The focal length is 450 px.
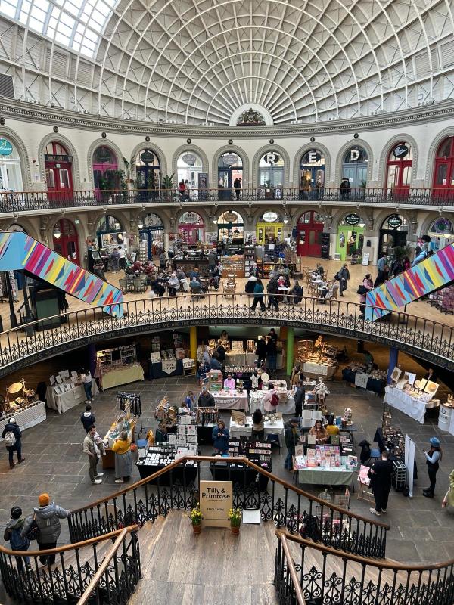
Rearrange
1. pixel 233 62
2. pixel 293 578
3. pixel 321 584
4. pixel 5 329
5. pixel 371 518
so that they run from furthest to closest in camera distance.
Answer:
pixel 233 62 → pixel 5 329 → pixel 371 518 → pixel 321 584 → pixel 293 578

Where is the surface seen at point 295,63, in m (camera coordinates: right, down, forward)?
(4.25, -14.87, 27.86)

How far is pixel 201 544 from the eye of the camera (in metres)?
6.36

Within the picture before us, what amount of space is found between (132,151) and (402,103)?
615 inches

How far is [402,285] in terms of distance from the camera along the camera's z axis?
1578cm

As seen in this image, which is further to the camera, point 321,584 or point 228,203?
point 228,203

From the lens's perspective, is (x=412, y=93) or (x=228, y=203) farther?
(x=228, y=203)

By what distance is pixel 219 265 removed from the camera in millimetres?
23438

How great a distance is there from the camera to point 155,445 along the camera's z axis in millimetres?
11477

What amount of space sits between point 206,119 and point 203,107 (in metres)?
0.83

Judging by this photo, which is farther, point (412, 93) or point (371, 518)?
point (412, 93)

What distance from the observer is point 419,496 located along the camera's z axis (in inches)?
430

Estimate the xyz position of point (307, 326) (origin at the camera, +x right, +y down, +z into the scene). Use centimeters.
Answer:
(308, 91, 1716)

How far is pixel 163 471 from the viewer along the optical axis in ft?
21.7

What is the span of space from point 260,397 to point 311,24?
22.2 metres

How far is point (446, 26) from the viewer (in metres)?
20.2

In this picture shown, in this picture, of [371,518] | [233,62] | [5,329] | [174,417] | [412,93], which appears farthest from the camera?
[233,62]

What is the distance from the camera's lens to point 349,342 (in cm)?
2064

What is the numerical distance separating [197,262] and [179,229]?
8.21 meters

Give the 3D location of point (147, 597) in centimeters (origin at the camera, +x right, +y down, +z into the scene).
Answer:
(-97, 360, 548)

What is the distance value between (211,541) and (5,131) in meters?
20.1

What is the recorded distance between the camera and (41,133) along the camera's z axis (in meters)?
22.1

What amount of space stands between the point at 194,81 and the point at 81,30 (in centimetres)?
797
